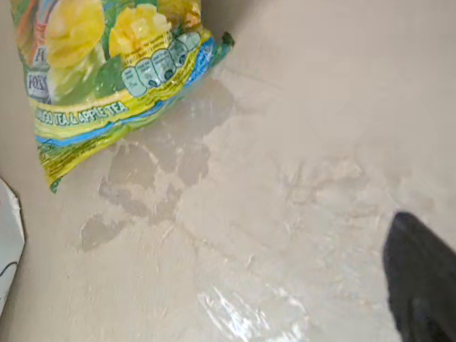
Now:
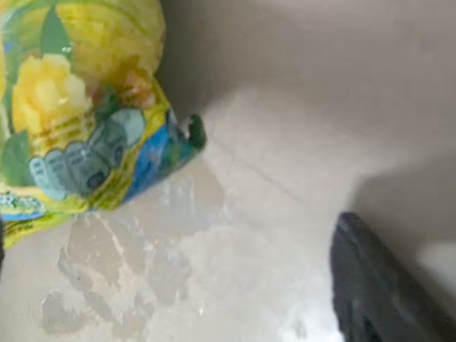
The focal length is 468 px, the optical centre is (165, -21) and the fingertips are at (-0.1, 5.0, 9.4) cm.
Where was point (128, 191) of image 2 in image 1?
[187, 79]
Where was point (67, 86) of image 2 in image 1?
[154, 19]
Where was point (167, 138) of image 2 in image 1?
[211, 45]
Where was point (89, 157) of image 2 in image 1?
[167, 58]
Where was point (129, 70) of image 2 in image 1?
[188, 12]
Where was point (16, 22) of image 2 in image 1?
out of view
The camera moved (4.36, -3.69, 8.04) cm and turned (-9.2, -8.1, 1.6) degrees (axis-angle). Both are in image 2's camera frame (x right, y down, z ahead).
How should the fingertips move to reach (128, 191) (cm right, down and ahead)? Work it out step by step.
Match in image 1: (187, 79)
Lens distortion: small
Corrected for the turn = (187, 79) rotated by (9.2, 8.1, -1.6) degrees = (255, 2)
Parallax in y = 2 - 191 = -189 px
Pixels from centre = 2 - (-21) = 23 px
Depth = (focal length * move down - pixels from centre * move ahead) / parallax = (468 * (-3.69) - 23 * 8.04) / (-189) = (-1726.92 - 184.92) / (-189) = -1911.84 / (-189) = 10.1 cm
Right of the camera ≈ -0.8 cm
Down from the camera ≈ 4.3 cm
From the fingertips = (right, down, depth) - fingertips = (-0.8, 4.3, 10.1) - (-0.1, 5.0, 9.4) = (-0.7, -0.7, 0.7) cm
Would the fingertips close on that exact spot? maybe
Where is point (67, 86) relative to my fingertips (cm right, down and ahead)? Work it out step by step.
Match in image 1: (154, 19)
Lens distortion: small
Corrected for the turn = (154, 19) rotated by (9.2, 8.1, -1.6) degrees = (221, -57)
Parallax in x = 221 - 67 = 154 px
Pixels from centre = 221 - 165 = 56 px
Depth = (focal length * move right - pixels from centre * move ahead) / parallax = (468 * 4.36 - 56 * 8.04) / 154 = (2040.48 - 450.24) / 154 = 1590.24 / 154 = 10.3 cm
Right of the camera ≈ -2.2 cm
Down from the camera ≈ 2.2 cm
From the fingertips = (right, down, depth) - fingertips = (-2.2, 2.2, 10.3) - (-0.1, 5.0, 9.4) = (-2.1, -2.8, 0.9) cm
Would the fingertips close on that exact spot? no
